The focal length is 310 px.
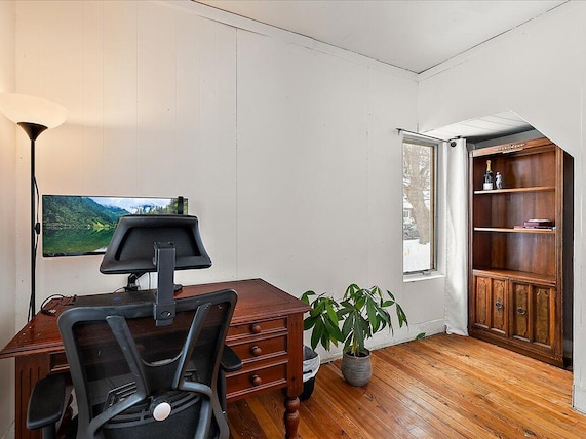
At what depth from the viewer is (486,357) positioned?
9.50 ft

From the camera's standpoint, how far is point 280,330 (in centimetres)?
169

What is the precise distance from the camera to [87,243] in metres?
1.73

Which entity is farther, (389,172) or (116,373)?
(389,172)

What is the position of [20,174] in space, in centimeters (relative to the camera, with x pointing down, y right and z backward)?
(-25, -154, -172)

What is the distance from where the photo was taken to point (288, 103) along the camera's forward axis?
256cm

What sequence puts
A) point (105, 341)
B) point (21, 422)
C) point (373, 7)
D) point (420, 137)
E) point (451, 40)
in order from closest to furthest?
point (105, 341) < point (21, 422) < point (373, 7) < point (451, 40) < point (420, 137)

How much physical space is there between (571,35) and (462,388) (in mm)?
2648

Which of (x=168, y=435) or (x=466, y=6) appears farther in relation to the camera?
(x=466, y=6)

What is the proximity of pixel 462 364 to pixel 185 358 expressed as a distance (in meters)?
2.64

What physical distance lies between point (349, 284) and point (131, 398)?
2.17 meters

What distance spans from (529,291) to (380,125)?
2.04 m

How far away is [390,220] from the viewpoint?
3117 millimetres

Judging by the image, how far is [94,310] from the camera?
0.88 m

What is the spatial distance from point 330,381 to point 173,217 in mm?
1916

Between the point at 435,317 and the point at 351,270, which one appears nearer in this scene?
the point at 351,270

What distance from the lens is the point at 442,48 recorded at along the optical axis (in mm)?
2842

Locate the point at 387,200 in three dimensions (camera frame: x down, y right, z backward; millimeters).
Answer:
(-187, 924, -3106)

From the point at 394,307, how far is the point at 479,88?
2154mm

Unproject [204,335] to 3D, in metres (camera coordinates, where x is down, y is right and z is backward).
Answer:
(0.42, -0.32, -1.13)

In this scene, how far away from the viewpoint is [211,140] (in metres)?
2.23

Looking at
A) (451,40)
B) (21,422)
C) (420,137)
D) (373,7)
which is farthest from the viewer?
(420,137)

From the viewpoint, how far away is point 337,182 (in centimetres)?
281
